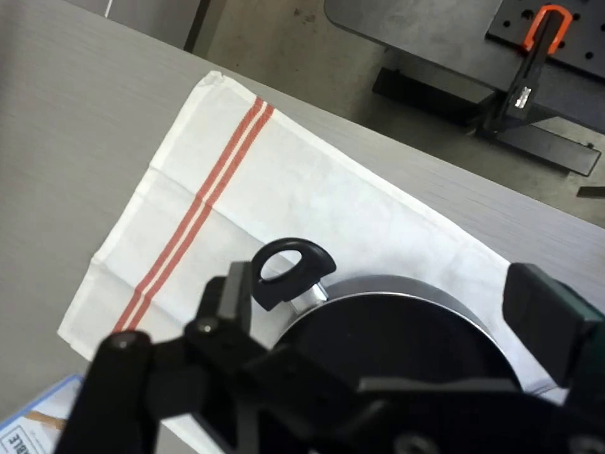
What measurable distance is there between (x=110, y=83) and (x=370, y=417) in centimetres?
57.5

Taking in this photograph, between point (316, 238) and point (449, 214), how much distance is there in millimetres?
146

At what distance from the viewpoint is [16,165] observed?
0.597 metres

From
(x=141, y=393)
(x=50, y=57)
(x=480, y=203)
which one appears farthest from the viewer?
(x=50, y=57)

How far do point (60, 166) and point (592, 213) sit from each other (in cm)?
134.7

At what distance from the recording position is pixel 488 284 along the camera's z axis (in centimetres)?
49.0

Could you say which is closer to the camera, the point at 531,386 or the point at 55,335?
the point at 531,386

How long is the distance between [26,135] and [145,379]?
0.608 meters

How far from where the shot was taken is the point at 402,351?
48.3 cm

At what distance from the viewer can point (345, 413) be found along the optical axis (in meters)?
0.082

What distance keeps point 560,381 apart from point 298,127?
1.380 feet

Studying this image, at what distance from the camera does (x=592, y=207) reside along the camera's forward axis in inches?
52.05

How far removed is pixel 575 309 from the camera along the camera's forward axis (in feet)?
0.424

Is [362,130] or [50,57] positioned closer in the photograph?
[362,130]

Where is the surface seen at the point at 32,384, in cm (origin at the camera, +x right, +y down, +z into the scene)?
(-37.7, 22.1, 63.6)

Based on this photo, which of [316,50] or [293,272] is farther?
[316,50]

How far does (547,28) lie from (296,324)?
35.2cm

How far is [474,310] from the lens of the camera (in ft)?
1.628

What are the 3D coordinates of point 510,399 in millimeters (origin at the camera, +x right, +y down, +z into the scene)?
(42, 35, 95)

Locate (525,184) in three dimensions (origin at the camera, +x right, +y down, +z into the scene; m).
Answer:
(0.642, -0.123, 1.353)

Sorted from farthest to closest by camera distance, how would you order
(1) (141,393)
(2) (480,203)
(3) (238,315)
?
(2) (480,203) → (3) (238,315) → (1) (141,393)

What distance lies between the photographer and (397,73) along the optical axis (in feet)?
4.433

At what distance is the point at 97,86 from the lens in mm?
560
